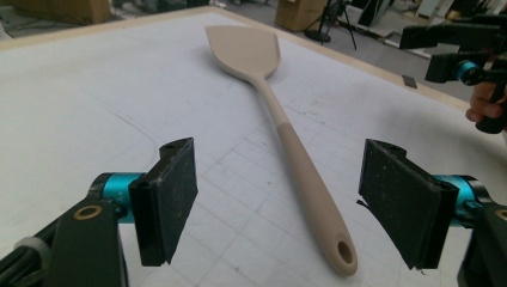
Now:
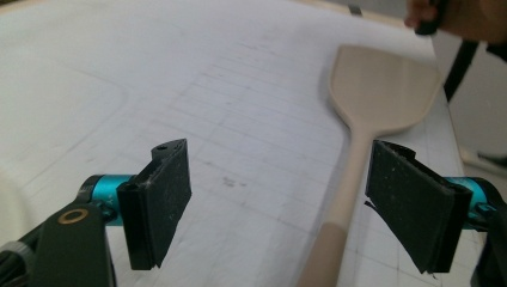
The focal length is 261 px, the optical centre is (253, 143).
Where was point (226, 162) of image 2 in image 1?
[258, 269]
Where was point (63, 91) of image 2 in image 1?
[91, 136]
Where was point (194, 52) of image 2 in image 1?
[238, 109]
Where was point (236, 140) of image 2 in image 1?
[273, 237]
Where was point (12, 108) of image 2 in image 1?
[33, 149]
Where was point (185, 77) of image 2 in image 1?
[225, 139]
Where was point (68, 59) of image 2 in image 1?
[107, 98]
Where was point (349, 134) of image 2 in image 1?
hidden
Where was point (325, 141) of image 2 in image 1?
[383, 258]
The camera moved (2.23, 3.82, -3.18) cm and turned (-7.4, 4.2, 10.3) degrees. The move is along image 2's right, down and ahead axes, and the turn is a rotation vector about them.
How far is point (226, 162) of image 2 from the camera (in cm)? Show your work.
Same point in image 1: (258, 269)
Lens distortion: small
Corrected for the turn = (258, 269) rotated by (7.4, -4.2, -10.3) degrees = (258, 229)
Parallax in y = 229 - 162 = 67 px
Pixels from centre = 229 - 143 = 86 px
Depth = (focal length * move down - pixels from centre * move ahead) / parallax = (261 * 3.82 - 86 * (-3.18)) / 67 = (997.02 - (-273.48)) / 67 = 1270.5 / 67 = 19.0 cm
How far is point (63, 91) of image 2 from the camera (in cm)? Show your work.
Same point in image 1: (91, 136)
Lens distortion: small
Corrected for the turn = (91, 136) rotated by (7.4, -4.2, -10.3) degrees = (61, 134)
Parallax in y = 134 - 91 = 43 px
Pixels from centre = 134 - 143 = -9 px
Depth = (focal length * move down - pixels from centre * move ahead) / parallax = (261 * 3.82 - (-9) * (-3.18)) / 43 = (997.02 - 28.62) / 43 = 968.4 / 43 = 22.5 cm
